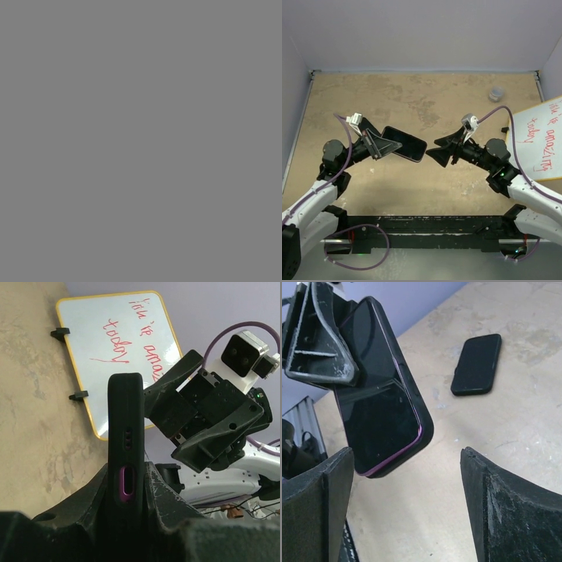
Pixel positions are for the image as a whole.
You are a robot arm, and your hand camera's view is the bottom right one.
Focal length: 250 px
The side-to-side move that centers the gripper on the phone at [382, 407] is 1.8 cm to the left.
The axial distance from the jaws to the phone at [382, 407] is 4.5 cm.
